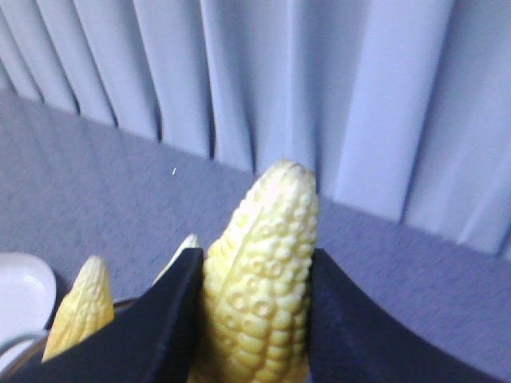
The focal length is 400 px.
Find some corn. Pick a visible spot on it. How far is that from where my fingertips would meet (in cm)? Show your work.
Where the fingertips would meet: at (254, 279), depth ≈ 12.0 cm
Corn: at (256, 301), depth ≈ 8.7 cm
Forward = object depth - fingertip depth = 8.7 - 12.0 = -3.3 cm
Right of the fingertips ≈ 0.0 cm
Down from the fingertips ≈ -0.4 cm
Straight-line distance = sqrt(forward^2 + right^2 + down^2) = sqrt((-3.3)^2 + 0.0^2 + (-0.4)^2) = 3.3 cm
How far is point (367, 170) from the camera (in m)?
0.541
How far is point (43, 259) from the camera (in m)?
0.568
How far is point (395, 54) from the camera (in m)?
0.431
